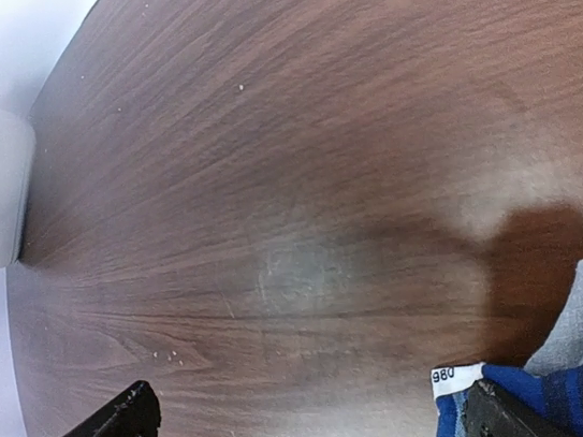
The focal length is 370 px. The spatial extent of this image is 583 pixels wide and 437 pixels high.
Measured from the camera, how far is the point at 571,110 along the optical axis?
0.278ft

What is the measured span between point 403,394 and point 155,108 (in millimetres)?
220

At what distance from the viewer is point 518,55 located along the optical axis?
0.314ft

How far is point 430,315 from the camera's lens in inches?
4.29

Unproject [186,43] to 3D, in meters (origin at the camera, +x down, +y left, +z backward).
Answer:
(-0.115, 0.070, -0.214)

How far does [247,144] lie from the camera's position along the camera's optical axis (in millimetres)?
167

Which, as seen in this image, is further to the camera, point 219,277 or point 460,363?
point 219,277

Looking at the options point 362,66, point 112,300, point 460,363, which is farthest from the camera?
point 112,300

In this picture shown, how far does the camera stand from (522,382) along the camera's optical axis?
0.080 m

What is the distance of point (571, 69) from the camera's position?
8.4 cm

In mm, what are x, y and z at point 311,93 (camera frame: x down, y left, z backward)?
(-52, -8, -147)

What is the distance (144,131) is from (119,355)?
161 millimetres

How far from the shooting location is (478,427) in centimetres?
8.2

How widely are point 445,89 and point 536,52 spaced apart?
0.117ft

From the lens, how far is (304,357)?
13.7 cm

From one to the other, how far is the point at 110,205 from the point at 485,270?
25.3cm

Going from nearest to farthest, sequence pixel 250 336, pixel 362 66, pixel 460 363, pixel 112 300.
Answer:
pixel 460 363 → pixel 362 66 → pixel 250 336 → pixel 112 300

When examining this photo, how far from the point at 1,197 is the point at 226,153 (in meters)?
0.467

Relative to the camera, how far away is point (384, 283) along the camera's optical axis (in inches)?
4.73

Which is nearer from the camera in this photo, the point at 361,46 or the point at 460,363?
the point at 460,363

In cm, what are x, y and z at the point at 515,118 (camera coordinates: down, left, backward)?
(-3.1, -7.0, -9.6)

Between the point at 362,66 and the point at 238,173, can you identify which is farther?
the point at 238,173

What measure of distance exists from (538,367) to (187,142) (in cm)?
19.4
